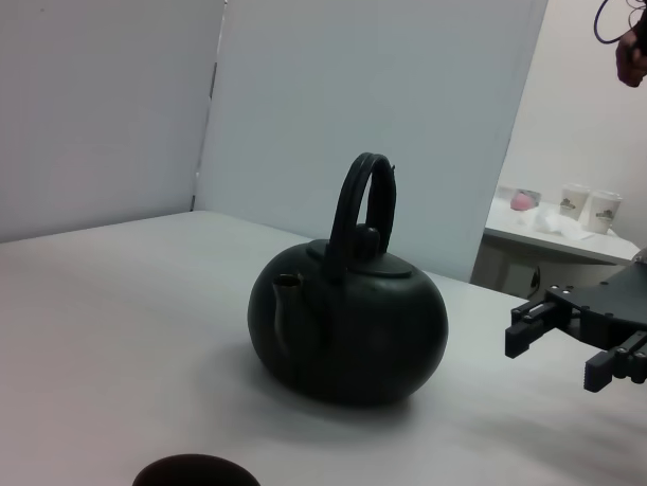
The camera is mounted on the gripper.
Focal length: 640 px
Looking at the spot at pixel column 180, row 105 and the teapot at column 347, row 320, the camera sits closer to the teapot at column 347, row 320.
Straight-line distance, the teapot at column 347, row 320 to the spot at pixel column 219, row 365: 11 centimeters.
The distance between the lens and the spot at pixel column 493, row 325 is 65 centimeters.
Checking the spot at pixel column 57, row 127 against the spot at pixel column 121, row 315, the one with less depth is the spot at pixel column 121, row 315.
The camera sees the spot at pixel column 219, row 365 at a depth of 43 centimeters.
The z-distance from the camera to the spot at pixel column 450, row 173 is 81 centimeters.
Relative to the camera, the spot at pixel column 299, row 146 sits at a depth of 87 centimeters.
